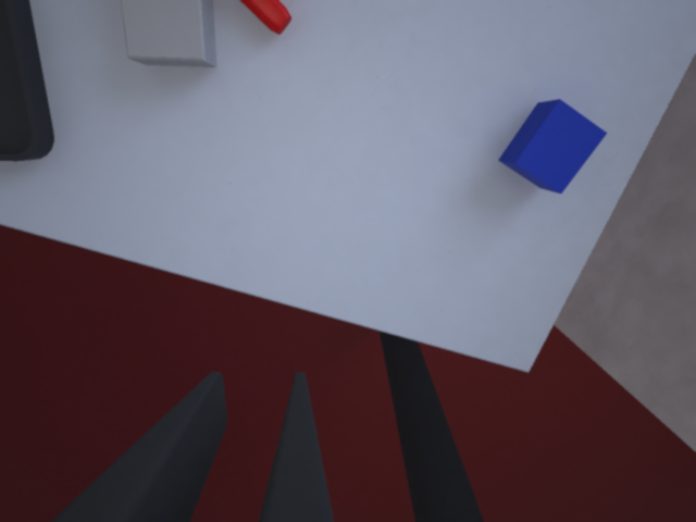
nearer item, the spot at (647, 74) vs the spot at (691, 274)	the spot at (647, 74)
spatial distance the spot at (653, 433) to the block located at (552, 145)	171.3 cm
the spot at (655, 452) depth from viewpoint	149.6 cm
depth reading for the block located at (552, 145)	27.3 cm
additional distance the spot at (653, 433) beyond the spot at (225, 148)	116.8 cm
further back: the spot at (644, 138) or the spot at (586, 454)	the spot at (586, 454)
